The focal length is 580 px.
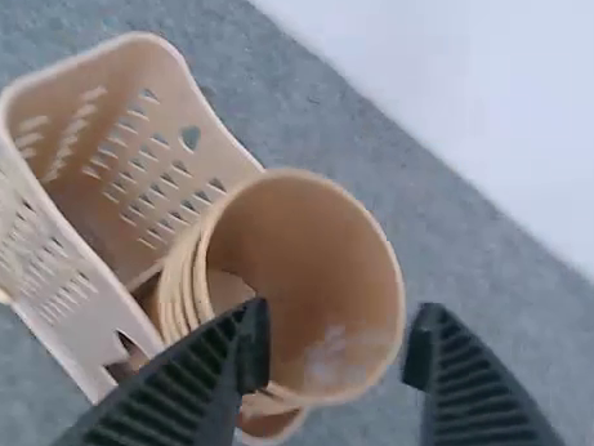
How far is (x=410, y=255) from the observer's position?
486 mm

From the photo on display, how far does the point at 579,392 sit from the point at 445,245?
194 millimetres

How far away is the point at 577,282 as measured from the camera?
1.956ft

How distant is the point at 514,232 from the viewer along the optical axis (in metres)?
0.57

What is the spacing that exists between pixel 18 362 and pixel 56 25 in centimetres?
21.3

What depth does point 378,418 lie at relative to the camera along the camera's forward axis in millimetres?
422

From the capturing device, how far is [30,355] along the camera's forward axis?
1.036 ft

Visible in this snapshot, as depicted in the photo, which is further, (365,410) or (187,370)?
(365,410)

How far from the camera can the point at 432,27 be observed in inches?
16.90

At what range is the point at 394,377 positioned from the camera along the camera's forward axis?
1.443ft

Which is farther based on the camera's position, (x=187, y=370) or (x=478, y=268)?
(x=478, y=268)

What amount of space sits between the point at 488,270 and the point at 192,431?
1.571ft

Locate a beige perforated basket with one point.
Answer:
[74, 169]

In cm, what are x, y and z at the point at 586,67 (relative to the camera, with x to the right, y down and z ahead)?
(20.2, -10.9, 40.9)

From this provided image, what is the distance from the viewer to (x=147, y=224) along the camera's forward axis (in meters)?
0.34

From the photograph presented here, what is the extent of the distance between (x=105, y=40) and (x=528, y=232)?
41.6 cm

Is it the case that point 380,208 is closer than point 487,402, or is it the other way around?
point 487,402

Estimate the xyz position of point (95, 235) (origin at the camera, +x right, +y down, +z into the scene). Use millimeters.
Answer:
(-118, 7, 345)
